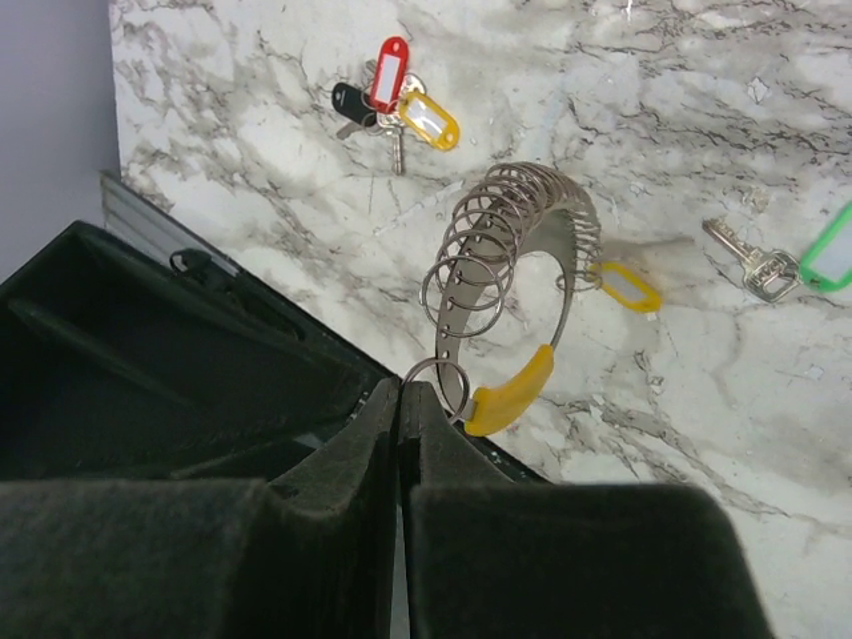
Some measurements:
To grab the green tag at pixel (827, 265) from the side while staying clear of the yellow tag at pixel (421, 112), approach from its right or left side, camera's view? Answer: right
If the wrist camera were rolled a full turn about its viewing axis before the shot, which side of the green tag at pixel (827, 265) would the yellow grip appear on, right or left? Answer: left
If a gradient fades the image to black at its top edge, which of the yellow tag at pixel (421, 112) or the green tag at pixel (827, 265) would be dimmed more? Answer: the yellow tag
